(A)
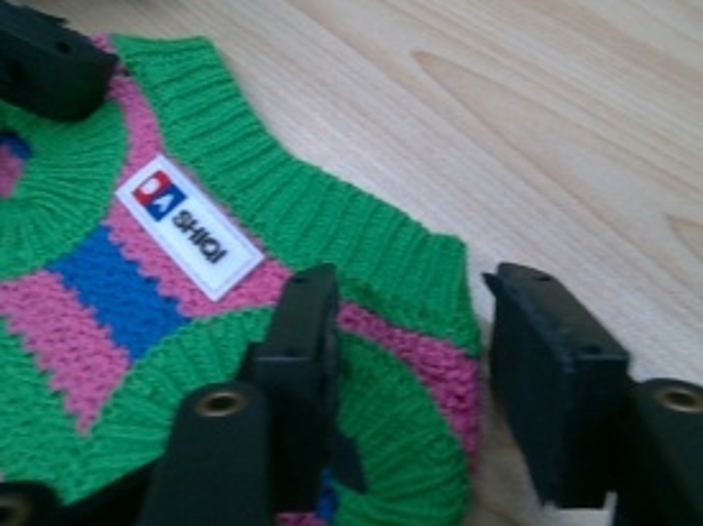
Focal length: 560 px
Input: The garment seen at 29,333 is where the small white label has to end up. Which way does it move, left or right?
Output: Left.
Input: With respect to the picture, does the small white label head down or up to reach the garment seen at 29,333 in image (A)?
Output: Down.
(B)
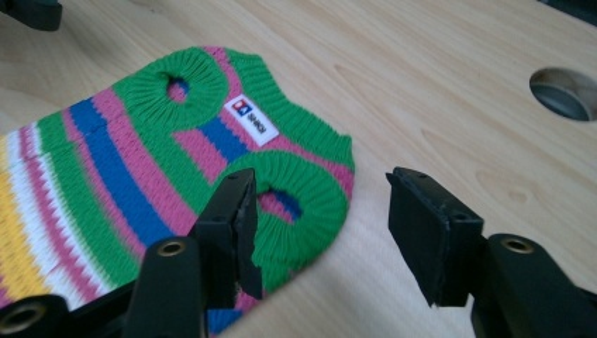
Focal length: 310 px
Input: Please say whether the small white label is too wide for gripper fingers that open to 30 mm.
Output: No.
